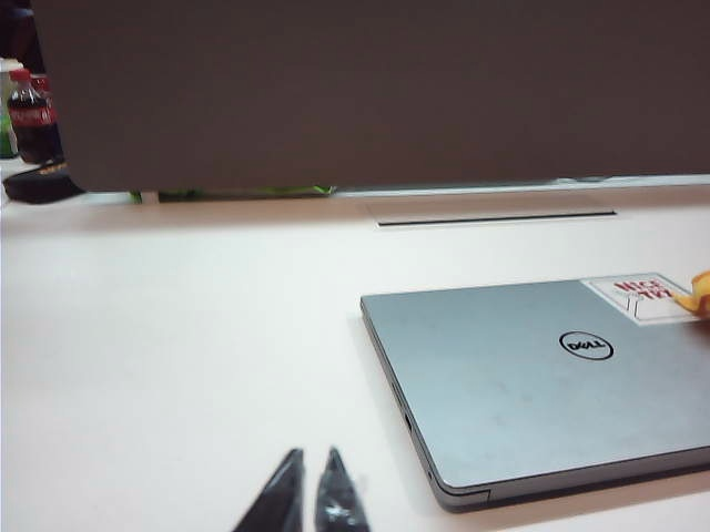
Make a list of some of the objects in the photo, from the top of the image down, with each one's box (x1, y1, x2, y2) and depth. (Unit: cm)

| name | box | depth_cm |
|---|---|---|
| dark monitor | [33, 0, 710, 191] | 68.2 |
| cola bottle | [7, 69, 63, 164] | 86.1 |
| silver dell laptop | [362, 274, 710, 510] | 34.8 |

